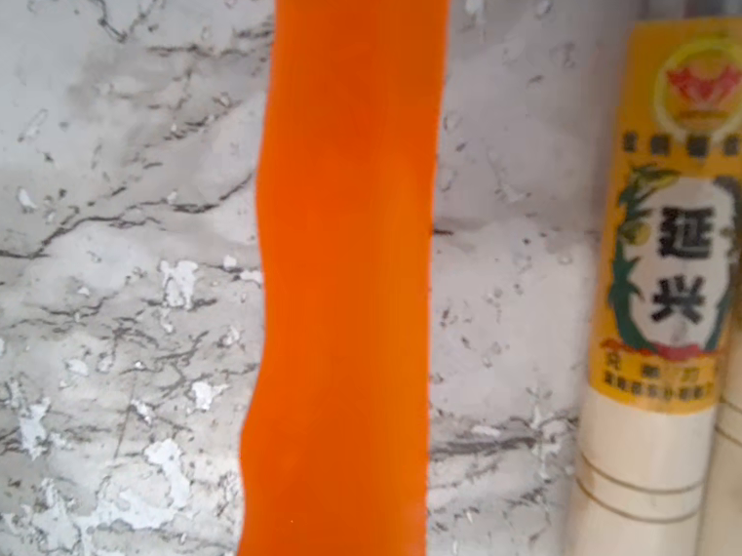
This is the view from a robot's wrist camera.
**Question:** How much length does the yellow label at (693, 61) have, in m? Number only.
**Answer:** 0.063

